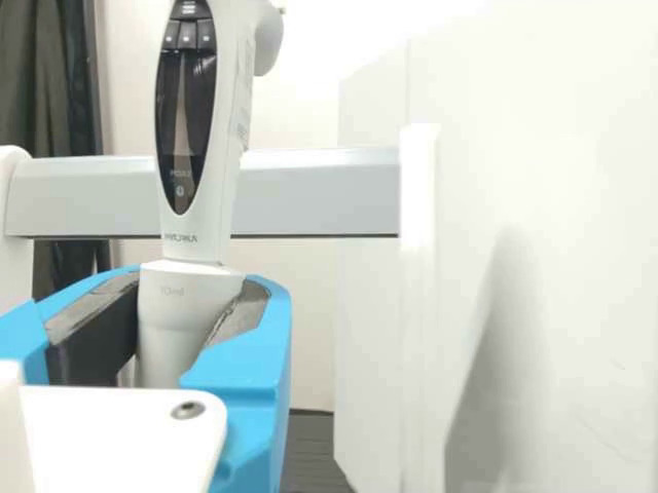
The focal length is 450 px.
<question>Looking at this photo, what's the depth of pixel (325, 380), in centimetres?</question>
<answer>103.7cm</answer>
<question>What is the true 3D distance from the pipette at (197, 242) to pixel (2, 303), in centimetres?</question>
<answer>24.6cm</answer>
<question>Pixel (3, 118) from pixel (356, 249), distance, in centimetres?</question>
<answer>94.7cm</answer>
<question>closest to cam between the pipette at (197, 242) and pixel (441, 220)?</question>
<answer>the pipette at (197, 242)</answer>
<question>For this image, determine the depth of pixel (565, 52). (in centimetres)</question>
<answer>23.0cm</answer>
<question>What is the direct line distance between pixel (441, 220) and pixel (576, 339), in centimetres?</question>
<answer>12.6cm</answer>
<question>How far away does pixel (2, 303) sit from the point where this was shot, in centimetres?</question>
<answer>29.0cm</answer>
